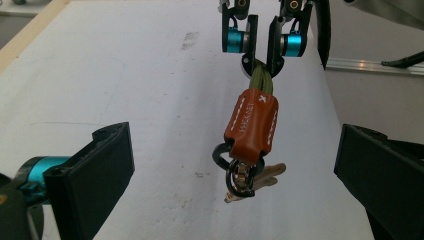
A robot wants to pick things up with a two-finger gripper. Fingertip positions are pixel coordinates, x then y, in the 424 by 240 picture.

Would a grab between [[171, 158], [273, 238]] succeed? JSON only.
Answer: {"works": false, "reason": "slips"}

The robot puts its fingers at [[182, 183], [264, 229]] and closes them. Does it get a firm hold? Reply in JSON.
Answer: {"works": false, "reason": "misses"}

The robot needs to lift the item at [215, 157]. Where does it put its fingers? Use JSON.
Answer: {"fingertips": [[210, 137], [286, 171]]}

